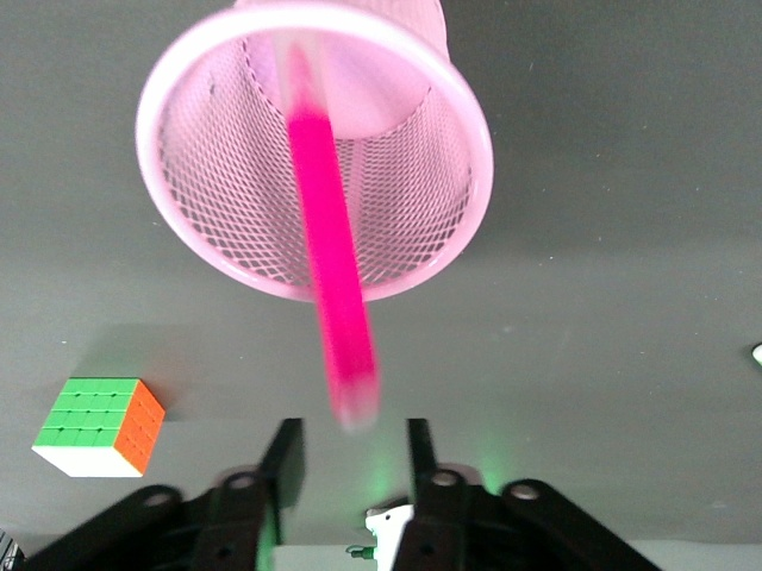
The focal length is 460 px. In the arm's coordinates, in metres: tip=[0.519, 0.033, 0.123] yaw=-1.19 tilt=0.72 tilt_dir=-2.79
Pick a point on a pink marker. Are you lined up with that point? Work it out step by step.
Pink marker: pixel (333, 274)
Where the gripper would land if it went straight down: (370, 229)
Gap right in the picture ≈ -0.001 m
Gap up in the picture ≈ 0.087 m (as if seen from straight overhead; perspective puts the point's pixel below the landing spot)
Picture right, in the arm's axes = (cos(yaw), sin(yaw)) = (cos(-1.19), sin(-1.19)) = (0.372, -0.928)
Picture up, in the arm's axes = (-sin(yaw), cos(yaw)) = (0.928, 0.372)
Move = gap right · picture right + gap up · picture up = -0.001 · (0.372, -0.928) + 0.087 · (0.928, 0.372) = (0.080, 0.033) m
New position = tip + move = (0.519, 0.033) + (0.080, 0.033) = (0.599, 0.066) m
Distance to move = √(0.080² + 0.033²) = 0.087 m
Lined up (within 0.02 m)? 0.087 ≥ 0.02, so no
